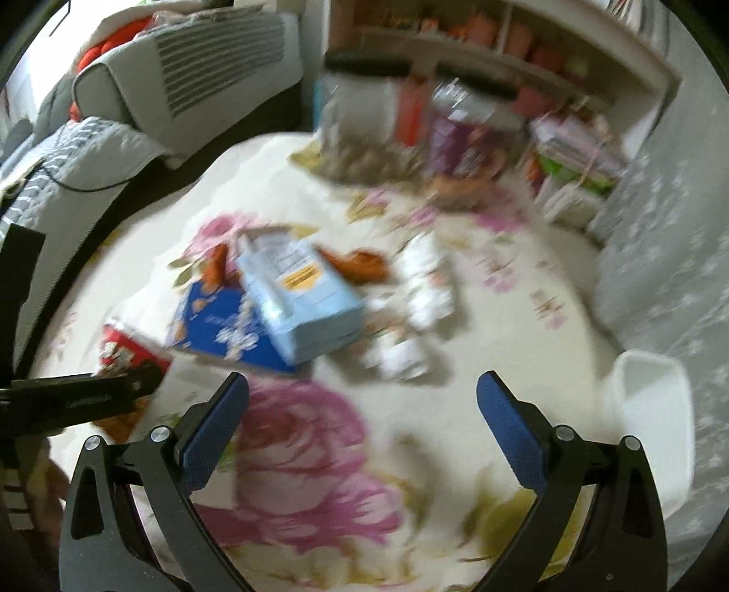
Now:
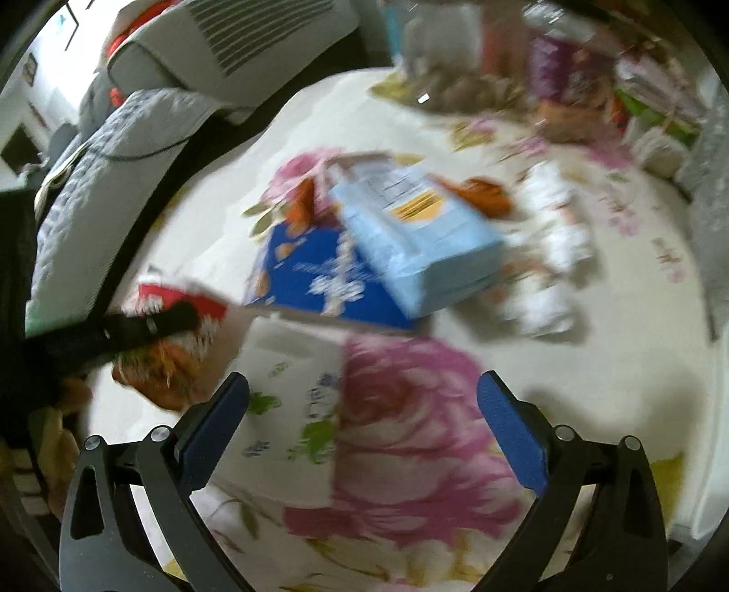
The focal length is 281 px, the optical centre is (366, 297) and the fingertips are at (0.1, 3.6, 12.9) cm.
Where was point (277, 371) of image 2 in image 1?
[191, 398]
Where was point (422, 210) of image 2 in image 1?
[303, 280]
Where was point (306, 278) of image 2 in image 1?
[214, 328]
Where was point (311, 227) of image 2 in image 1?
[221, 287]
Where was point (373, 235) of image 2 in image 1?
[264, 300]
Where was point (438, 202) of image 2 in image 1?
[317, 274]
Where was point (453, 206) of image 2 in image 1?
[328, 278]
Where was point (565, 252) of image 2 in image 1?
[426, 312]
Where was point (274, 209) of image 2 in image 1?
[194, 265]
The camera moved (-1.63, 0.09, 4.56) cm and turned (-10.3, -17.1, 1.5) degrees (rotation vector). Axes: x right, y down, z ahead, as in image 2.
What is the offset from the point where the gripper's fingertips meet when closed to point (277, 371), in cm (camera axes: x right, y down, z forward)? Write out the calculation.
Same point in image 1: (191, 398)
Lens distortion: too large to triangulate
Depth by eye ≈ 12.3 cm
Right of the camera ≈ -4.1 cm
Down from the camera ≈ 3.4 cm
From the fingertips = (right, down, depth) − fingertips = (-4.1, 3.4, 12.3) − (0.1, 3.6, 12.9) = (-4.2, -0.2, -0.6) cm
Is that point where the fingertips would close? maybe
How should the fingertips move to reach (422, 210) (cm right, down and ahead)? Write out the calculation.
Same point in image 1: (303, 280)
Lens distortion: too large to triangulate
Depth by eye ≈ 14.1 cm
Right of the camera ≈ 2.9 cm
Down from the camera ≈ -4.6 cm
From the fingertips = (right, down, depth) − fingertips = (2.9, -4.6, 14.1) − (0.1, 3.6, 12.9) = (2.8, -8.2, 1.2) cm
Is that point where the fingertips would close? no
